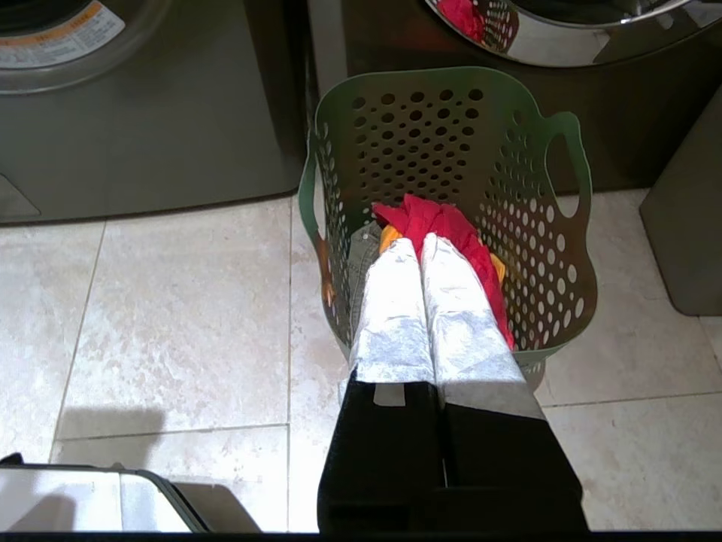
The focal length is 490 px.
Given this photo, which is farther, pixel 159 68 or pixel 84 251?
pixel 84 251

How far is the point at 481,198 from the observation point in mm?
770

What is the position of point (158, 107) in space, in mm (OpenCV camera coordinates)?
(-284, -229, 689)

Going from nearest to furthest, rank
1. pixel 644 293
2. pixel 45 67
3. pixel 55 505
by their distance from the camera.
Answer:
1. pixel 55 505
2. pixel 45 67
3. pixel 644 293

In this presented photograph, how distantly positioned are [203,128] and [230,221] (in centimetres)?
19.5

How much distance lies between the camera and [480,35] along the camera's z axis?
594mm

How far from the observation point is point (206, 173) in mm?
809

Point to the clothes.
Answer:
(448, 226)

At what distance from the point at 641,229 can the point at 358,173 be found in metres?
0.529

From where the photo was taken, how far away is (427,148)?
0.719m

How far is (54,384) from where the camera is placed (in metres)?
0.746

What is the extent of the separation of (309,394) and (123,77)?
1.650 feet

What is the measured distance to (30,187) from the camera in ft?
2.598

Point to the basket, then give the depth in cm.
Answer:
[557,248], 53.7 cm

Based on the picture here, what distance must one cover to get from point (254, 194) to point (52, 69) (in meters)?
0.339

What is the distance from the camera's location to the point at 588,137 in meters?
0.754

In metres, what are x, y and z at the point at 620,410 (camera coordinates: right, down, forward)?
(0.384, 0.207, 0.701)

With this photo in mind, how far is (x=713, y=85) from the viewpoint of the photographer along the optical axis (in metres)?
0.682

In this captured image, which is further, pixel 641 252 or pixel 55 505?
pixel 641 252
